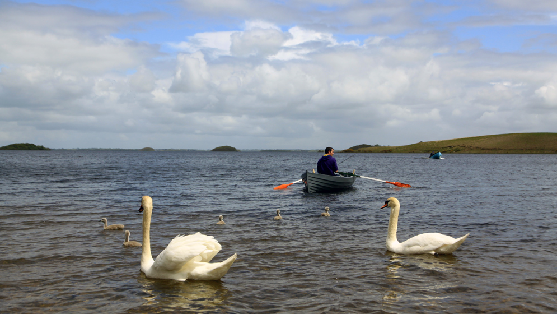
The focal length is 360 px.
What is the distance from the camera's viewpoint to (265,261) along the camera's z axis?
831 centimetres

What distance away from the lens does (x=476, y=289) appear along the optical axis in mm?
6539

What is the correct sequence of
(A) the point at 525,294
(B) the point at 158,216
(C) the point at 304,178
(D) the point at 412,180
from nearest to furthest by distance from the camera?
(A) the point at 525,294 → (B) the point at 158,216 → (C) the point at 304,178 → (D) the point at 412,180

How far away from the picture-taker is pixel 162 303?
5949 mm

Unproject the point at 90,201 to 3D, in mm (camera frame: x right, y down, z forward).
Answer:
(-9753, 2321, 18458)

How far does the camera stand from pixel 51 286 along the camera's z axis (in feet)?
22.2

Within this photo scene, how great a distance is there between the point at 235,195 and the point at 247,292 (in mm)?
15958

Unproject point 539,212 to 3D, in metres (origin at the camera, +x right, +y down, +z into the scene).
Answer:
(10.87, 2.32, 14.78)

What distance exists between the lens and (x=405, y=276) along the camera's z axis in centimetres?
725

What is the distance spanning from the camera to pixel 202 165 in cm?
7092

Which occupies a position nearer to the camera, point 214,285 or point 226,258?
point 214,285

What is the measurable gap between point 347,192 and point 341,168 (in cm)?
4301

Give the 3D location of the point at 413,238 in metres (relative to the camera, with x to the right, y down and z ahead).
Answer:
(3.34, 2.02, 8.80)

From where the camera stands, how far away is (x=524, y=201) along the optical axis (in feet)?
60.7

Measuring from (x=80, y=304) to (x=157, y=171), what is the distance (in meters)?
44.8

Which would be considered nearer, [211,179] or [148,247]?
[148,247]

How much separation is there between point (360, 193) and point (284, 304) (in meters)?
18.4

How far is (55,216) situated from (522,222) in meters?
17.5

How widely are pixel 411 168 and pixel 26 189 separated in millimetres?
51656

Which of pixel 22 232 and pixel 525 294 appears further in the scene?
pixel 22 232

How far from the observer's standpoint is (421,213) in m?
15.2

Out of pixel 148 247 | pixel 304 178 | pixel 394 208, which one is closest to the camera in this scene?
pixel 148 247

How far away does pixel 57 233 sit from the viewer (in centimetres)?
1105
